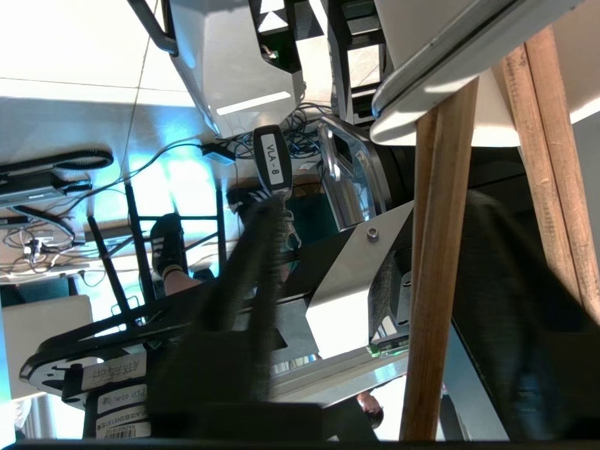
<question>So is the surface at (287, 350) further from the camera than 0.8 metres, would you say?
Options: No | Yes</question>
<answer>No</answer>
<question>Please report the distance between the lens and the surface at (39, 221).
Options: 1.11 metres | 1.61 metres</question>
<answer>1.61 metres</answer>
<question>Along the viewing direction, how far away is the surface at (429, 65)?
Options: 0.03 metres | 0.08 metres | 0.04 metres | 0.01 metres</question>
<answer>0.08 metres</answer>
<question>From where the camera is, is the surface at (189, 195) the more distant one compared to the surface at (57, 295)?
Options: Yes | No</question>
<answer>No</answer>
